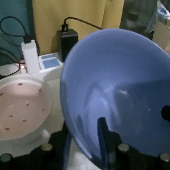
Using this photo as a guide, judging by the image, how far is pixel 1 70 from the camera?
302 millimetres

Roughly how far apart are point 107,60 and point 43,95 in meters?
0.11

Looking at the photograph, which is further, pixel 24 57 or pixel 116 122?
pixel 24 57

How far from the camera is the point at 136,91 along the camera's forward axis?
198 mm

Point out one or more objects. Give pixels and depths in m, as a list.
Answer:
- blue bowl [121,86]: 0.200 m
- pink dotted plate [14,106]: 0.220 m

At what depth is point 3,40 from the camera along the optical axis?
0.910ft

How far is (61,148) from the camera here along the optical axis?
0.258 ft

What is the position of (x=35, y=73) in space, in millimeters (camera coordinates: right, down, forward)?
(-103, -24, 271)

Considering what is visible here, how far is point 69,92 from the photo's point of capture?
117 mm

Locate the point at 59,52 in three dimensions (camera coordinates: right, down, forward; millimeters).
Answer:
(-58, -75, 300)

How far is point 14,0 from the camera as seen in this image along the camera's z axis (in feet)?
0.80

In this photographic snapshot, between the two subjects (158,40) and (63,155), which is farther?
(158,40)

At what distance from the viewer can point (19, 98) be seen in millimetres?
222

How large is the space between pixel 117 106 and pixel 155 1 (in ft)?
2.77

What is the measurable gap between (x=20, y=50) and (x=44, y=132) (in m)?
0.23

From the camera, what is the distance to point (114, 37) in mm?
160

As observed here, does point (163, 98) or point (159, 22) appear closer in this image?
point (163, 98)
